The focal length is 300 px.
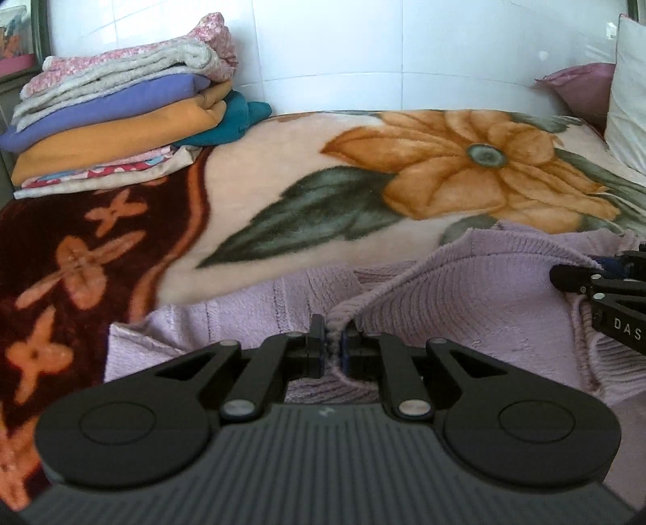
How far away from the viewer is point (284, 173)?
0.395 m

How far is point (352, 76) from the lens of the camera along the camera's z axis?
610 millimetres

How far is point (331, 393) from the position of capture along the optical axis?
0.432 ft

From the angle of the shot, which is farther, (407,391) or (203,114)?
(203,114)

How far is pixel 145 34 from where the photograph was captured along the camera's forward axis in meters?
0.446

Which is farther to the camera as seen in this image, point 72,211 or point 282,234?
point 72,211

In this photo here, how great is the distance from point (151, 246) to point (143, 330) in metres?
0.157

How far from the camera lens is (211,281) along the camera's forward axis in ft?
0.717

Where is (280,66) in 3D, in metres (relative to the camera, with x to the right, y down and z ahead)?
(-0.104, -0.404, 0.572)

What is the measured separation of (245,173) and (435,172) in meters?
0.265

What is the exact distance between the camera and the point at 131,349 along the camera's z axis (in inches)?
5.88

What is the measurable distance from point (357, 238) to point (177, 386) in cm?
21.6

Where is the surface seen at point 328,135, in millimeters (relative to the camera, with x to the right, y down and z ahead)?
(0, -184, 462)

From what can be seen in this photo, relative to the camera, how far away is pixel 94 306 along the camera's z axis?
0.201 m

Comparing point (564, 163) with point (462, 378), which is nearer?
point (462, 378)

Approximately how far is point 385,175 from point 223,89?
353 mm

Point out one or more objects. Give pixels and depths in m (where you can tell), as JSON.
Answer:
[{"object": "floral blanket", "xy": [307, 162], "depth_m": 0.412}, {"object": "lilac knitted sweater", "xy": [485, 299]}]

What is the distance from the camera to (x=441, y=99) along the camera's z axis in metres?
0.667
